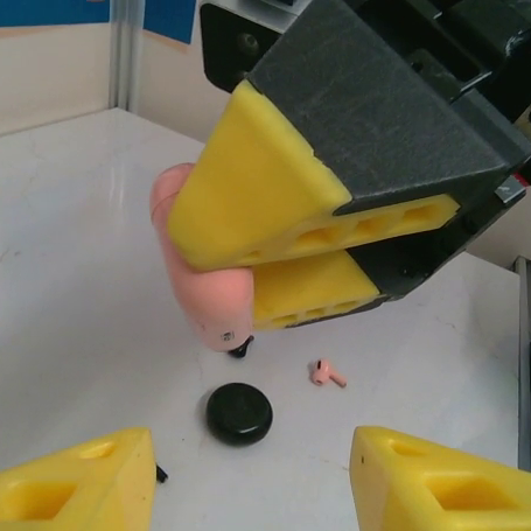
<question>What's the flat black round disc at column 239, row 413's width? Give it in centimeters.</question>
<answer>About 4.8 cm</answer>
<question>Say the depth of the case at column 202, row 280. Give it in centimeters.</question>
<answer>About 10.8 cm</answer>
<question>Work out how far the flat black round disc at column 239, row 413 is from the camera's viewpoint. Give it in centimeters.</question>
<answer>About 32.6 cm</answer>
